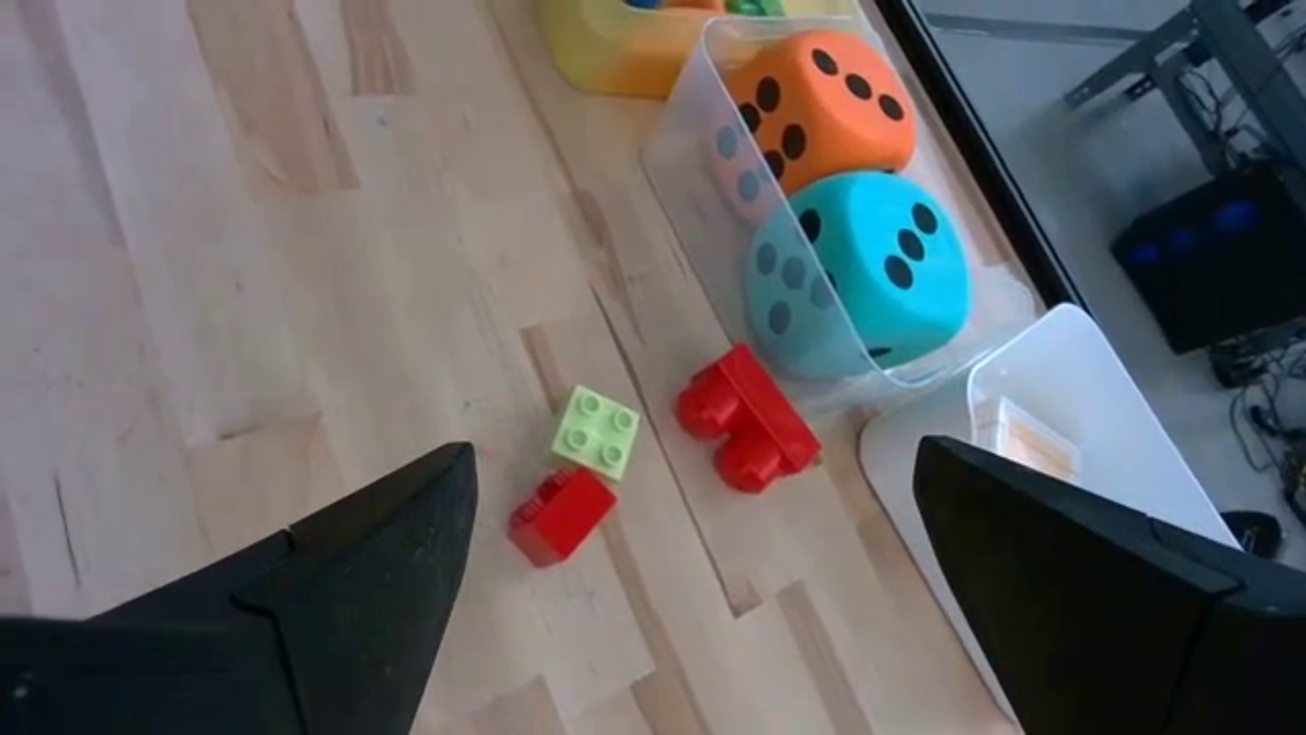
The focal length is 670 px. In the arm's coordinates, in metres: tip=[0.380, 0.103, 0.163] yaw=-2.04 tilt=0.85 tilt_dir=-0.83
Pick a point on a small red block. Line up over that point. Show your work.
Small red block: at (556, 519)
Going straight down, the gripper lands at: (508, 582)
Offset right in the picture ≈ 0.010 m
Offset up in the picture ≈ 0.021 m
Picture right, in the arm's axes = (cos(yaw), sin(yaw)) = (cos(-2.04), sin(-2.04)) = (-0.452, -0.892)
Picture up, in the arm's axes = (-sin(yaw), cos(yaw)) = (0.892, -0.452)
Move = offset right · picture right + offset up · picture up = 0.010 · (-0.452, -0.892) + 0.021 · (0.892, -0.452) = (0.014, -0.018) m
New position = tip + move = (0.380, 0.103) + (0.014, -0.018) = (0.394, 0.085) m
Distance to move = √(0.014² + (-0.018)²) = 0.023 m
Lined up to begin with (within 0.02 m)? 0.023 ≥ 0.02, so no
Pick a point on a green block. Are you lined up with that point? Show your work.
Green block: at (596, 425)
Going straight down, the gripper lands at: (508, 582)
Offset right in the picture ≈ 0.028 m
Offset up in the picture ≈ 0.062 m
Picture right, in the arm's axes = (cos(yaw), sin(yaw)) = (cos(-2.04), sin(-2.04)) = (-0.452, -0.892)
Picture up, in the arm's axes = (-sin(yaw), cos(yaw)) = (0.892, -0.452)
Move = offset right · picture right + offset up · picture up = 0.028 · (-0.452, -0.892) + 0.062 · (0.892, -0.452) = (0.043, -0.053) m
New position = tip + move = (0.380, 0.103) + (0.043, -0.053) = (0.423, 0.050) m
Distance to move = √(0.043² + (-0.053)²) = 0.068 m
Lined up (within 0.02 m)? 0.068 ≥ 0.02, so no
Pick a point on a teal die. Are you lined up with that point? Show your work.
Teal die: at (882, 264)
Going straight down, the gripper lands at: (508, 582)
Offset right in the picture ≈ 0.139 m
Offset up in the picture ≈ 0.134 m
Picture right, in the arm's axes = (cos(yaw), sin(yaw)) = (cos(-2.04), sin(-2.04)) = (-0.452, -0.892)
Picture up, in the arm's axes = (-sin(yaw), cos(yaw)) = (0.892, -0.452)
Move = offset right · picture right + offset up · picture up = 0.139 · (-0.452, -0.892) + 0.134 · (0.892, -0.452) = (0.057, -0.185) m
New position = tip + move = (0.380, 0.103) + (0.057, -0.185) = (0.437, -0.082) m
Distance to move = √(0.057² + (-0.185)²) = 0.194 m
Lined up (within 0.02 m)? 0.194 ≥ 0.02, so no
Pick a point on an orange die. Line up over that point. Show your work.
Orange die: at (819, 92)
Going straight down, the gripper lands at: (508, 582)
Offset right in the picture ≈ 0.114 m
Offset up in the picture ≈ 0.224 m
Picture right, in the arm's axes = (cos(yaw), sin(yaw)) = (cos(-2.04), sin(-2.04)) = (-0.452, -0.892)
Picture up, in the arm's axes = (-sin(yaw), cos(yaw)) = (0.892, -0.452)
Move = offset right · picture right + offset up · picture up = 0.114 · (-0.452, -0.892) + 0.224 · (0.892, -0.452) = (0.148, -0.203) m
New position = tip + move = (0.380, 0.103) + (0.148, -0.203) = (0.528, -0.100) m
Distance to move = √(0.148² + (-0.203)²) = 0.251 m
Lined up to begin with (within 0.02 m)? 0.251 ≥ 0.02, so no
